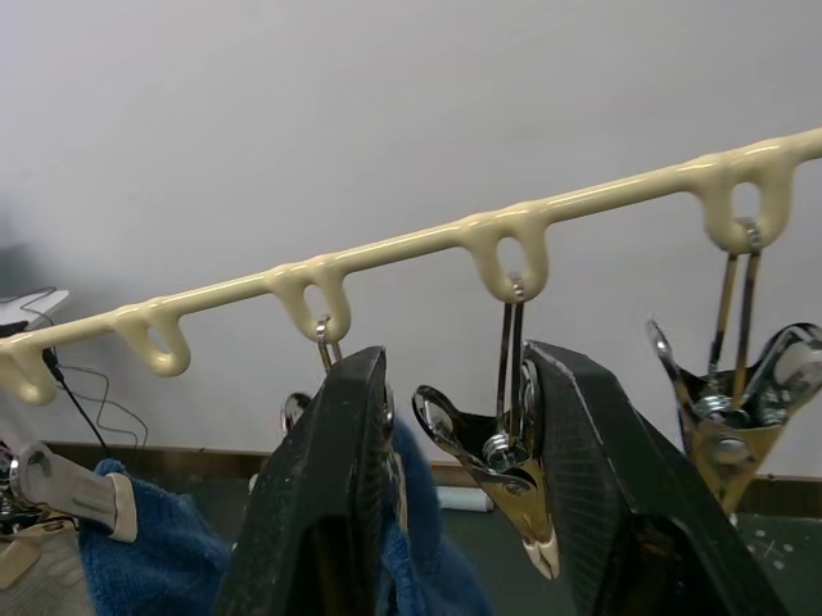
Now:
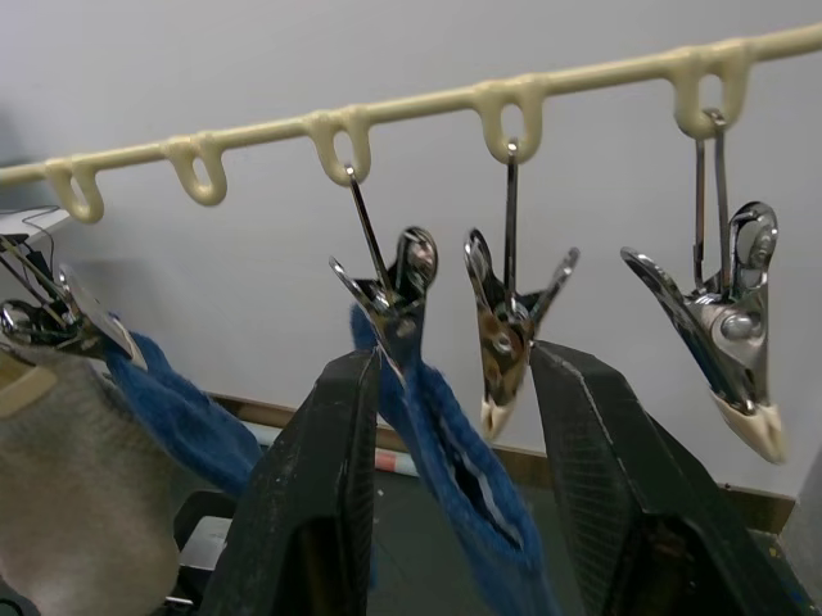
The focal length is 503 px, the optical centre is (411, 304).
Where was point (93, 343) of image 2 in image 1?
moved
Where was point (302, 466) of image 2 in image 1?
on the gripper
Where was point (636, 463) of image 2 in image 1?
on the gripper
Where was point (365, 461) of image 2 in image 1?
on the gripper
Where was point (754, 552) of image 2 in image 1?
on the gripper
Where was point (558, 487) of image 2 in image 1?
on the gripper
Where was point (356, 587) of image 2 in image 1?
on the gripper
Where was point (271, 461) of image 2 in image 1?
on the gripper
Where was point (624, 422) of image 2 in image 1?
on the gripper
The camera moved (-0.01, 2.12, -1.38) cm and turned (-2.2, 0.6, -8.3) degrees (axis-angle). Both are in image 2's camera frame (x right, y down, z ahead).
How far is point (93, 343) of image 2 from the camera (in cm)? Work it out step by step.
Same point in image 1: it moved, so can't triangulate
Depth by eye ≈ 24.2 cm
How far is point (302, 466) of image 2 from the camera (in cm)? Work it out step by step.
Same point in image 1: it moves with the camera, so can't triangulate
Depth by eye ≈ 6.7 cm
